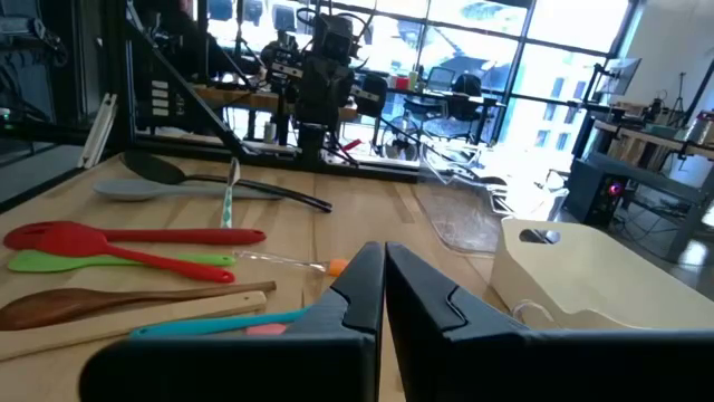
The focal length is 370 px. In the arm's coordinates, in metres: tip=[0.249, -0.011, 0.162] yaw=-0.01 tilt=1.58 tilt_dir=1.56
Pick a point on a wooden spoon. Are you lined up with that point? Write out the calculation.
Wooden spoon: at (48, 307)
Where the gripper would land if lowered vertically: below the image
Error right in the image ~ -0.244 m
Error up in the image ~ 0.148 m
Image right, in the arm's axes = (cos(yaw), sin(yaw)) = (cos(-0.01), sin(-0.01)) = (1.000, -0.010)
Image up, in the arm's axes = (-sin(yaw), cos(yaw)) = (0.010, 1.000)
Move = error right * image right + error up * image up = -0.244 * (1.000, -0.010) + 0.148 * (0.010, 1.000) = (-0.243, 0.150) m
New position = tip + move = (0.249, -0.011) + (-0.243, 0.150) = (0.006, 0.139) m
Distance to move = sqrt((-0.243)**2 + 0.150**2) = 0.286 m
Lined up (within 0.02 m)? 0.286 >= 0.02, so no
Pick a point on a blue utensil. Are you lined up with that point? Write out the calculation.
Blue utensil: at (209, 325)
Where the gripper would land if lowered vertically: below the image
Error right in the image ~ -0.119 m
Error up in the image ~ 0.159 m
Image right, in the arm's axes = (cos(yaw), sin(yaw)) = (cos(-0.01), sin(-0.01)) = (1.000, -0.010)
Image up, in the arm's axes = (-sin(yaw), cos(yaw)) = (0.010, 1.000)
Move = error right * image right + error up * image up = -0.119 * (1.000, -0.010) + 0.159 * (0.010, 1.000) = (-0.117, 0.160) m
New position = tip + move = (0.249, -0.011) + (-0.117, 0.160) = (0.132, 0.149) m
Distance to move = sqrt((-0.117)**2 + 0.160**2) = 0.198 m
Lined up (within 0.02 m)? 0.198 >= 0.02, so no
